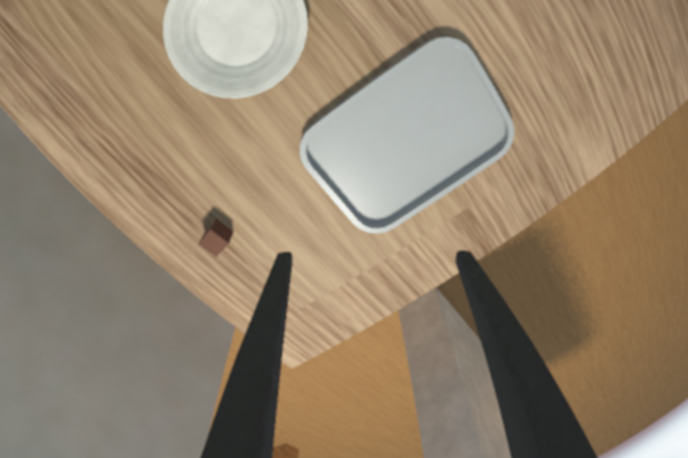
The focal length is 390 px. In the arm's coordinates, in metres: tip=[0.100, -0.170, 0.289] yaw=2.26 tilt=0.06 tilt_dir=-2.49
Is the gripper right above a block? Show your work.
Block: pixel (216, 237)
Going straight down, the gripper lands at: (348, 108)
Offset right in the image ≈ -0.149 m
Offset up in the image ≈ -0.137 m
Image right, in the arm's axes = (cos(yaw), sin(yaw)) = (cos(2.26), sin(2.26)) = (-0.636, 0.772)
Image up, in the arm's axes = (-sin(yaw), cos(yaw)) = (-0.772, -0.636)
Move = offset right * image right + offset up * image up = -0.149 * (-0.636, 0.772) + (-0.137) * (-0.772, -0.636) = (0.201, -0.028) m
Target = tip + move = (0.100, -0.170) + (0.201, -0.028) = (0.301, -0.198) m
Distance to move = sqrt(0.201^2 + (-0.028)^2) = 0.203 m
Lined up (within 0.02 m)? 0.203 >= 0.02, so no
